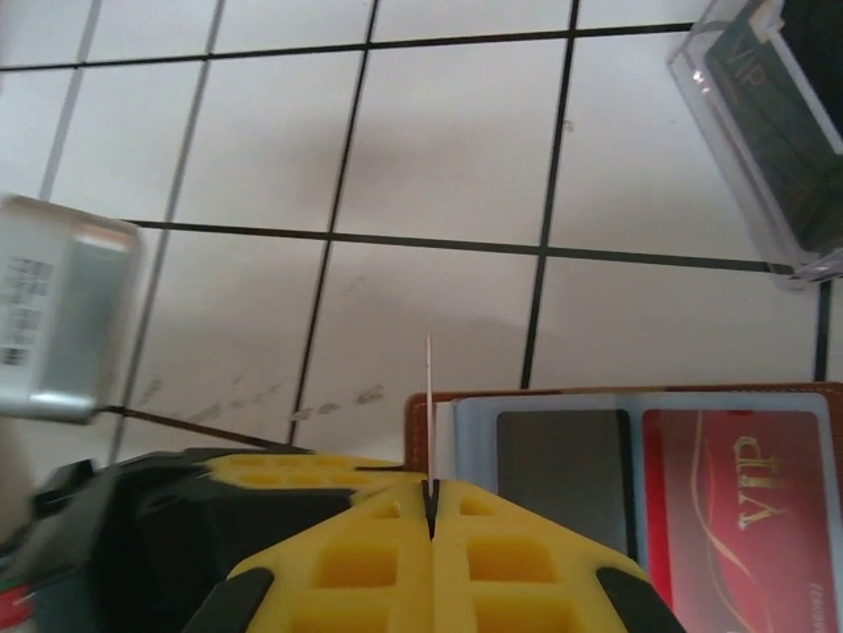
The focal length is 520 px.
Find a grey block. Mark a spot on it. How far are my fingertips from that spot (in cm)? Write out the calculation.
Where the fingertips would meet: pixel (432, 514), depth: about 9.3 cm
Grey block: pixel (63, 317), depth: about 10.1 cm
Forward = object depth - fingertip depth = 10.1 - 9.3 = 0.8 cm
Right of the fingertips: about -7.2 cm
Down from the fingertips: about -3.5 cm
Distance = sqrt(forward^2 + right^2 + down^2) = sqrt(0.8^2 + (-7.2)^2 + (-3.5)^2) = 8.0 cm
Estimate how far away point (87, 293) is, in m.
0.10
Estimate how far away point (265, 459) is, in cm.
15.5
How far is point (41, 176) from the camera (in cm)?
31.9
